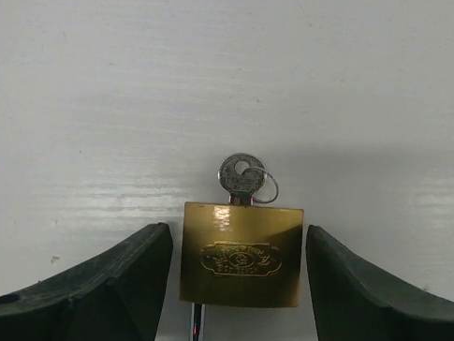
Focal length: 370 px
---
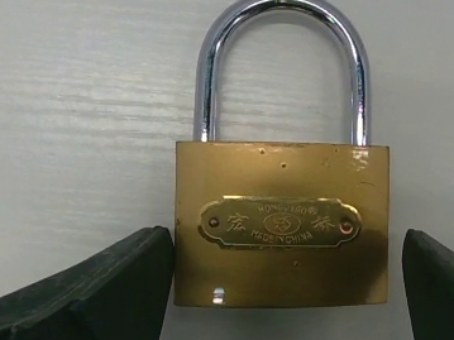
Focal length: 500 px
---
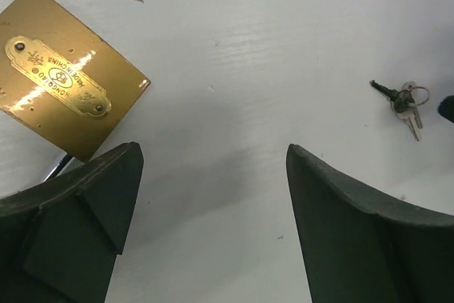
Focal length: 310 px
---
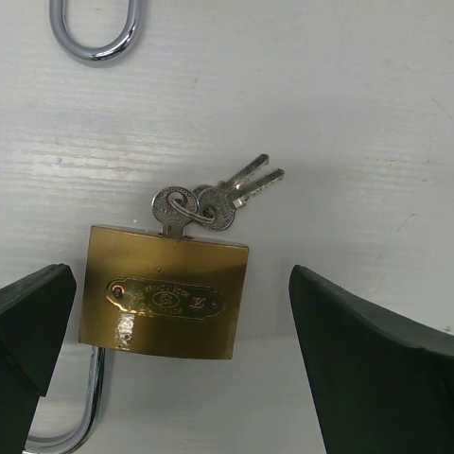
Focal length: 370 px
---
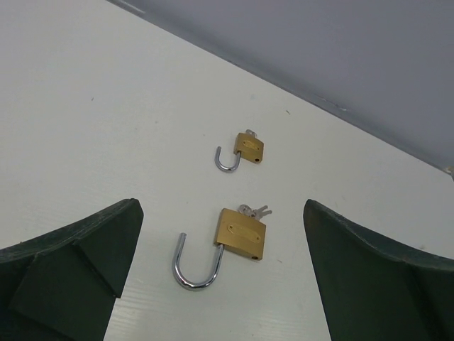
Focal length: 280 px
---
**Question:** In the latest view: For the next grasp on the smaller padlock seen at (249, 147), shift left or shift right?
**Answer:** Right.

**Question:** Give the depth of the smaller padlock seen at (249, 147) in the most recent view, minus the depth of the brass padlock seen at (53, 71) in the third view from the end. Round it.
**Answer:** 0.32 metres.

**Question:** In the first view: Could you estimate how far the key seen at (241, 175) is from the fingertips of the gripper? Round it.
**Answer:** 0.02 metres.

